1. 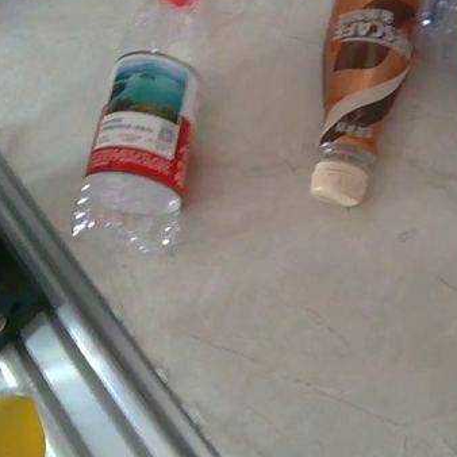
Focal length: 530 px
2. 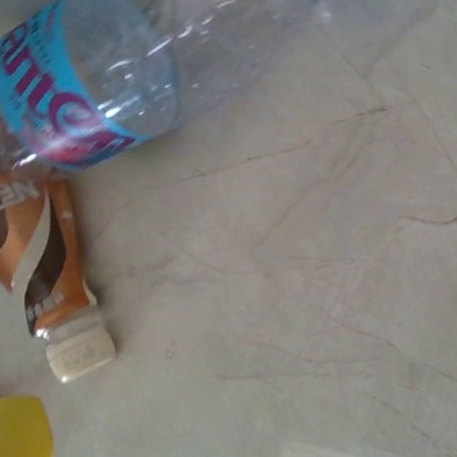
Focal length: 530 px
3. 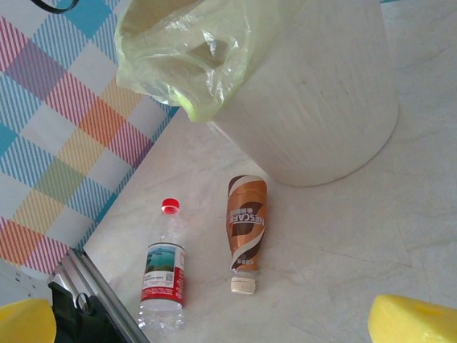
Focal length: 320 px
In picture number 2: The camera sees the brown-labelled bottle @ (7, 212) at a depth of 27 centimetres.
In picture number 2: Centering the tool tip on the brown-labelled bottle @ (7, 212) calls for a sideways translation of 15 centimetres left.
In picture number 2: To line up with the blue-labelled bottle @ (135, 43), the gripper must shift left.
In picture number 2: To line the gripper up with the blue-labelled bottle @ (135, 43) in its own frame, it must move 4 centimetres up.
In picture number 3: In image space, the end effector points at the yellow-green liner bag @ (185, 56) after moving up.
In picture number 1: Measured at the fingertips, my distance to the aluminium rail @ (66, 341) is 30 centimetres.
